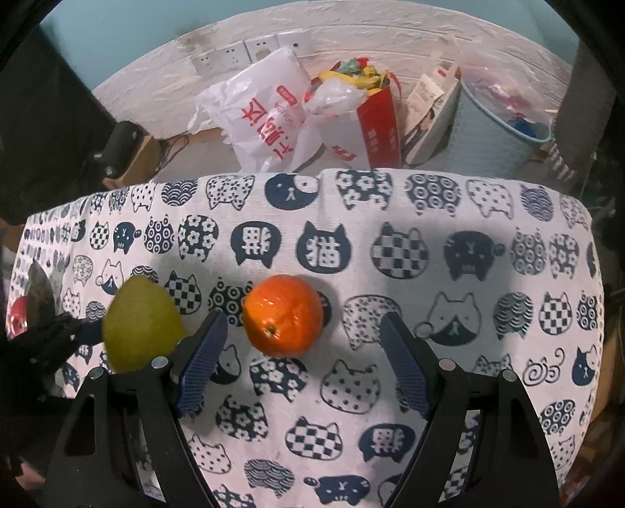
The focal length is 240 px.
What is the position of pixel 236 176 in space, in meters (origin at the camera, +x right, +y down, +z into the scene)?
(-0.052, -0.061, 0.179)

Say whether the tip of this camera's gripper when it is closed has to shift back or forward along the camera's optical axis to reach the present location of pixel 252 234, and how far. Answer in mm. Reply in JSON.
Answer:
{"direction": "forward", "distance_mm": 42}

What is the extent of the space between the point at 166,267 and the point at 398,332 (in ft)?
0.598

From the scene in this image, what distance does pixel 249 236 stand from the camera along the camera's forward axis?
0.561 feet

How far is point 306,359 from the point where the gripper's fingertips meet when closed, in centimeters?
3.9

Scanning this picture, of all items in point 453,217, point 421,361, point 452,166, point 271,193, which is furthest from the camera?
point 452,166

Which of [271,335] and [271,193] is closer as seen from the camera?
[271,335]

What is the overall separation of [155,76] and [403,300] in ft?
2.880

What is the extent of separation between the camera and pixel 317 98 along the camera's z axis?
15.13 inches

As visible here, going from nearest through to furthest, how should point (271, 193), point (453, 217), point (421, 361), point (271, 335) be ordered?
point (421, 361), point (271, 335), point (453, 217), point (271, 193)

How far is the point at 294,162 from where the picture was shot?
24.20 inches

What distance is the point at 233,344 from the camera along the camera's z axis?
161mm

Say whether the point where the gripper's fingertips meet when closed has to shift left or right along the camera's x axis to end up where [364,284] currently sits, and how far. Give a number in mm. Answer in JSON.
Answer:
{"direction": "right", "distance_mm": 38}

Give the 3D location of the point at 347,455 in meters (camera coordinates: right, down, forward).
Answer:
(0.031, 0.138, 0.119)

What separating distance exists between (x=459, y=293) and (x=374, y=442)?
0.381 feet

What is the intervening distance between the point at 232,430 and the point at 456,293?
0.187m

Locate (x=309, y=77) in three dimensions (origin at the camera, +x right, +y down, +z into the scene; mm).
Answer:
(21, -455, 503)

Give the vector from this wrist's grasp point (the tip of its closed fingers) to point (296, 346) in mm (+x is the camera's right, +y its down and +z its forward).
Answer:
(-4, 12, -10)

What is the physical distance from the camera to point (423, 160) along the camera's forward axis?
55.3cm

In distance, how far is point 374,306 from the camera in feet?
0.472

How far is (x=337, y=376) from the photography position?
0.465 feet

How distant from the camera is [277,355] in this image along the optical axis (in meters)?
0.123

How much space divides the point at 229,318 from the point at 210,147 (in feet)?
2.586

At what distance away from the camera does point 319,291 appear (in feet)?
0.507

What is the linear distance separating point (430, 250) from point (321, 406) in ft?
0.411

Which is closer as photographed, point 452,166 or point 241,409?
point 241,409

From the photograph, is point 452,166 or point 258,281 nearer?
point 258,281
